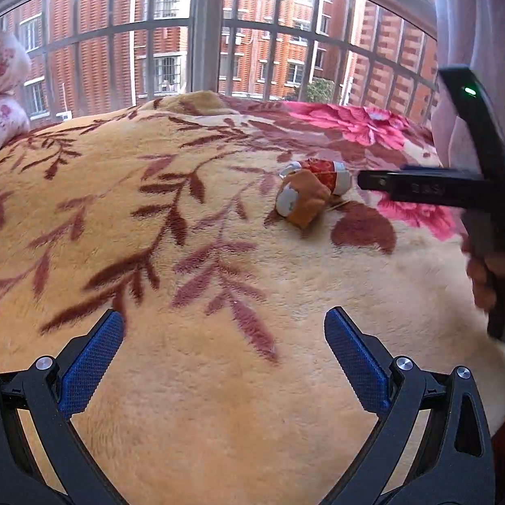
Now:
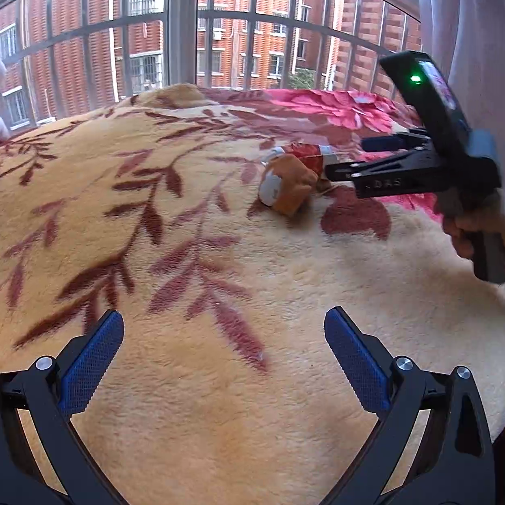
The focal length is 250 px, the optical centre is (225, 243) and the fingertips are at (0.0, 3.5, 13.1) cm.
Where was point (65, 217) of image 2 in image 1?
[92, 214]
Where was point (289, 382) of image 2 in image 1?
[296, 373]
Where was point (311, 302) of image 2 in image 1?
[318, 306]
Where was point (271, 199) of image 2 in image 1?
[287, 210]
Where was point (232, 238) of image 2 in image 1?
[249, 244]
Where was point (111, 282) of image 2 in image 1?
[137, 277]
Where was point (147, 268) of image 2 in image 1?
[172, 267]
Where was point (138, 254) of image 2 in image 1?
[163, 253]
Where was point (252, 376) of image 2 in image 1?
[264, 366]
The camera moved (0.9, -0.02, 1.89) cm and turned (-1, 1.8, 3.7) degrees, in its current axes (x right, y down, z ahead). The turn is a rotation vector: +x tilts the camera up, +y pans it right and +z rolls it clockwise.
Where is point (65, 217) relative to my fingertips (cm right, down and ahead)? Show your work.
Same point in image 1: (92, 214)
Lens distortion: too large to triangulate
Estimated depth ≈ 20.2 cm
Right of the camera ≈ -15.2 cm
Down from the camera ≈ -2.4 cm
Offset = (right, down, depth) − fingertips = (-15.2, -2.4, 20.2) − (0.0, 3.5, 13.1) = (-15.2, -5.9, 7.1) cm
Between the fingers? no
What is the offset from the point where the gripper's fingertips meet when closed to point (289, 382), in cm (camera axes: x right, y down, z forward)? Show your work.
Same point in image 1: (296, 373)
Lens distortion: too large to triangulate
Estimated depth ≈ 11.1 cm
Right of the camera ≈ 3.3 cm
Down from the camera ≈ 7.1 cm
Offset = (right, down, depth) − fingertips = (3.3, 7.1, 11.1) − (0.0, 3.5, 13.1) = (3.3, 3.6, -2.0) cm
Between the fingers? no
